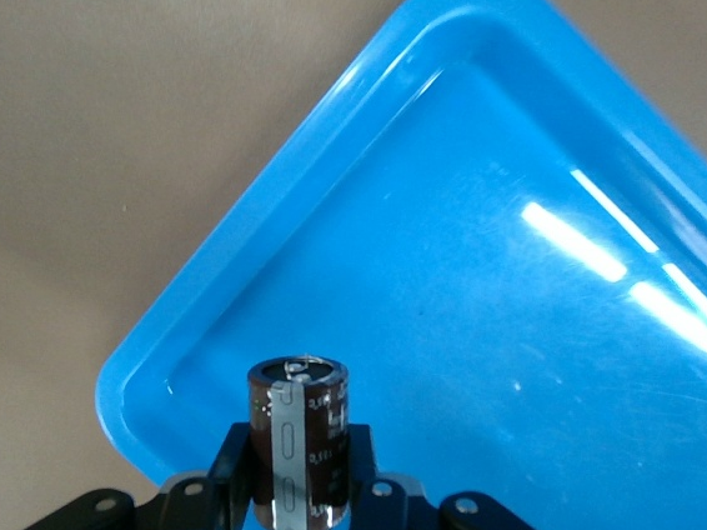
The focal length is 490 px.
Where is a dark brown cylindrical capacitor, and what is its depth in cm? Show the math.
Position in the image: (296, 393)
Edges: (254, 446), (346, 446)
Size in pixels = 346 − 254 = 92 px
Real size ≈ 2.7 cm
Depth = focal length × real size ÷ size in pixels = 490 × 2.7 ÷ 92 = 14.4 cm
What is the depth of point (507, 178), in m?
0.204
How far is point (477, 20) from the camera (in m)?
0.170
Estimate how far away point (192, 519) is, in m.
0.101
